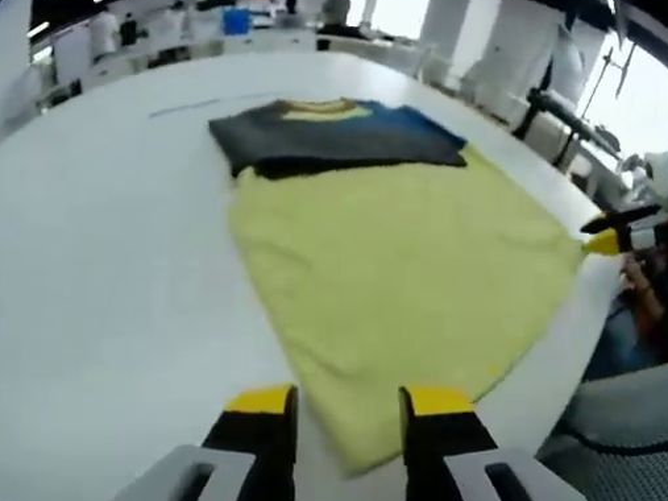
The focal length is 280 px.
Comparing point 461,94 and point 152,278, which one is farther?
point 461,94

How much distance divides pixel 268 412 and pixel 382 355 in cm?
8.1

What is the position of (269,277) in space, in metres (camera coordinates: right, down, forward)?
(-0.040, 0.016, 0.170)

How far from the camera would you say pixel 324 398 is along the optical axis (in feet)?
0.411

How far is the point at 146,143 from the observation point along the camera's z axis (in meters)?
0.281

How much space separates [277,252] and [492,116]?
5.200 meters

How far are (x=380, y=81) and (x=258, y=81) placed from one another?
0.313 m

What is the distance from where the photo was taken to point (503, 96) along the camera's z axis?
11.685 ft

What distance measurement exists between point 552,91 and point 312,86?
64.2 centimetres

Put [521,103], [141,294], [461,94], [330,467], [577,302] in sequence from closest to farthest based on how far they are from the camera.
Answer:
[330,467] → [141,294] → [577,302] → [521,103] → [461,94]

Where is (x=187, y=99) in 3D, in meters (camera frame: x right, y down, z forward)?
(-0.260, -0.271, 0.396)

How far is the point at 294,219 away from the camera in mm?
209

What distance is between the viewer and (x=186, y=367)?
0.411ft

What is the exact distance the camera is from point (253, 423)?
75mm

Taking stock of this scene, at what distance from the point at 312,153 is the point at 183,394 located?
24.0 cm

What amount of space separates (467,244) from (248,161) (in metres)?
0.210

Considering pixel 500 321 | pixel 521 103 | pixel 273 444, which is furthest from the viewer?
pixel 521 103

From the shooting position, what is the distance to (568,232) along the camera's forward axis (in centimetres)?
28.0

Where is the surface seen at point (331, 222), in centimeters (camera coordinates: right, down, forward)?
(-0.2, -2.2, 21.2)

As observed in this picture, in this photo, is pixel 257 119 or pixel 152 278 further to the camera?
pixel 257 119

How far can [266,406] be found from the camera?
0.085 metres

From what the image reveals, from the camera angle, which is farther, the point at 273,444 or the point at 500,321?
the point at 500,321

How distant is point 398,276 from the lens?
0.610 ft
